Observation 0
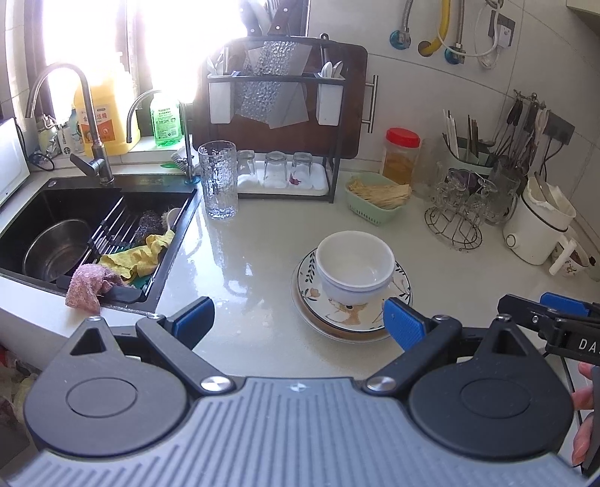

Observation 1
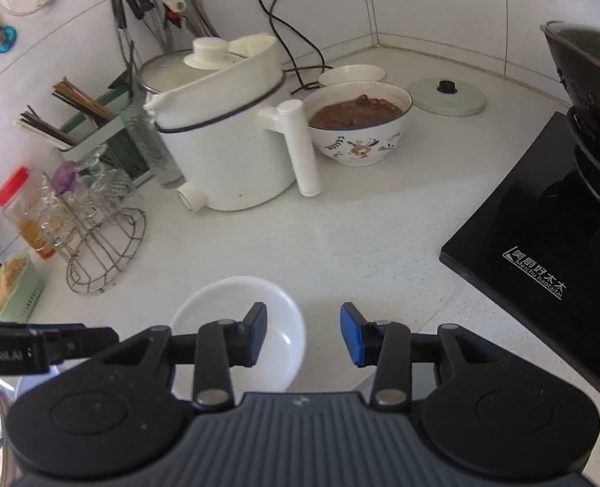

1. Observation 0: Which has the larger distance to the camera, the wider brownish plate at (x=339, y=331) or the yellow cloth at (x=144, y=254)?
My answer is the yellow cloth.
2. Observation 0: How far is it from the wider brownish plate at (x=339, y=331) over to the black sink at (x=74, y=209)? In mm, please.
About 908 mm apart.
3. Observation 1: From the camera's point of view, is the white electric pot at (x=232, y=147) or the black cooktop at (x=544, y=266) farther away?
My answer is the white electric pot.
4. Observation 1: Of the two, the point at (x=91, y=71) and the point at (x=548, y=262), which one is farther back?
It's the point at (x=91, y=71).
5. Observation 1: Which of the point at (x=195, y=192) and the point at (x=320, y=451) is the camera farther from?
The point at (x=195, y=192) is the more distant one.
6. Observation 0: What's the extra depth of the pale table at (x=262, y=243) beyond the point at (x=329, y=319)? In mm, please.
It's 162 mm farther away.
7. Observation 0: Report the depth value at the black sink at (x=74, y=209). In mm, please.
About 721 mm from the camera.
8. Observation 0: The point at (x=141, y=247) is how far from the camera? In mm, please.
598 mm or so.
